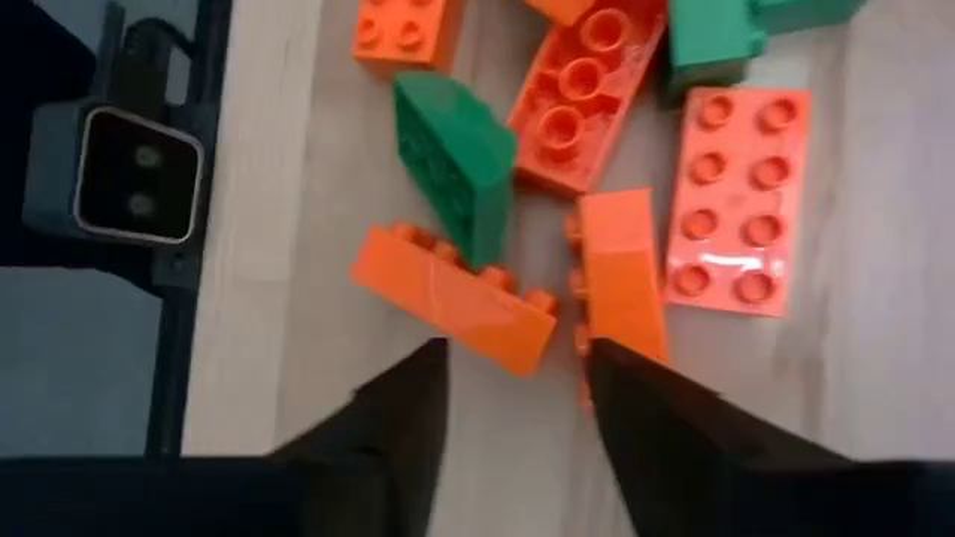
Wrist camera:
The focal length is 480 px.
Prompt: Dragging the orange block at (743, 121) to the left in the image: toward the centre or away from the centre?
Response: toward the centre

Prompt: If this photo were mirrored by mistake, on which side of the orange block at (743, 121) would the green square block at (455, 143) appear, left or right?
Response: right

